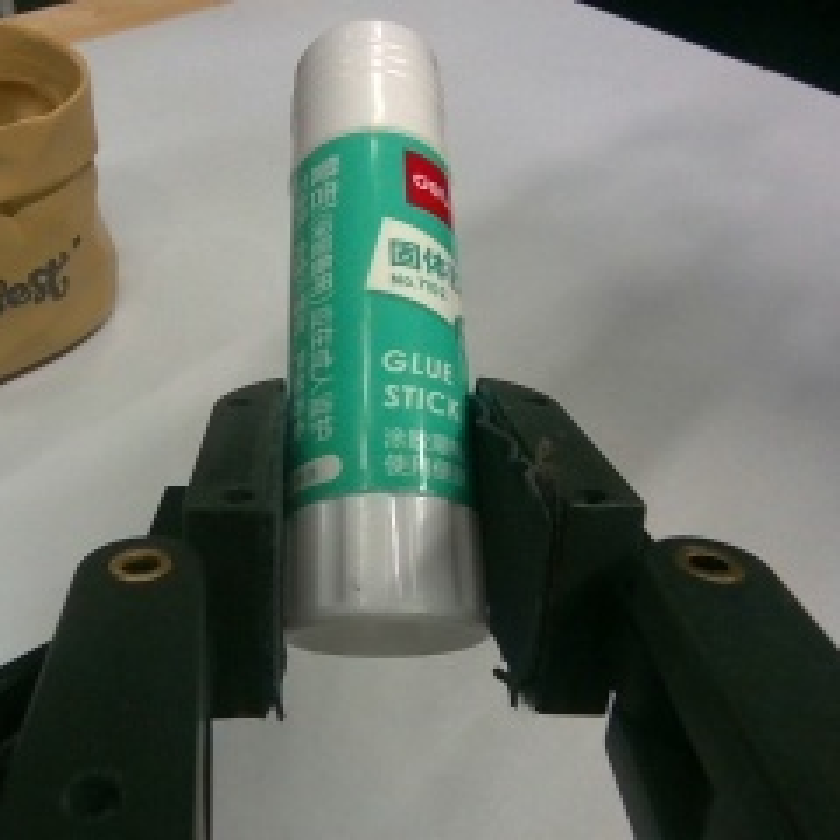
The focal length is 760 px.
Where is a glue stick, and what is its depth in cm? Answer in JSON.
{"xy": [383, 519], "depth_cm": 7.6}
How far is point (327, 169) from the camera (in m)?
0.096
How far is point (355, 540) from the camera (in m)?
0.076
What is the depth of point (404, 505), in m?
0.077
